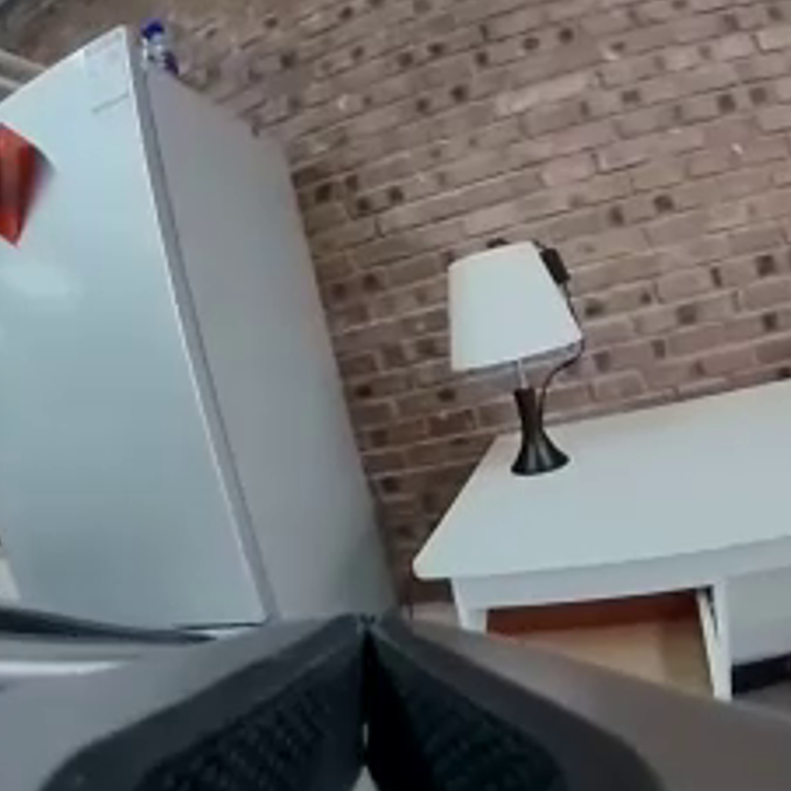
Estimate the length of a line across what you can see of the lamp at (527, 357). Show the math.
Physical size ≈ 18.0 cm
Endpoints: (452, 363), (571, 355)
Size in pixels = √((571 - 452)² + (363 - 355)²) = 119 px
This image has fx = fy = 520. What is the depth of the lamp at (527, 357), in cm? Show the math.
Distance = focal length · physical size / size in pixels = 520 · 18.0 / 119 = 78.7 cm
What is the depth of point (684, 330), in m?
1.02
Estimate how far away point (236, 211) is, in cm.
87.3
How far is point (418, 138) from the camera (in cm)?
114.0
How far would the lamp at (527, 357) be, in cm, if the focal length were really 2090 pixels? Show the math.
Distance = focal length · physical size / size in pixels = 2090 · 18.0 / 119 = 316.1 cm
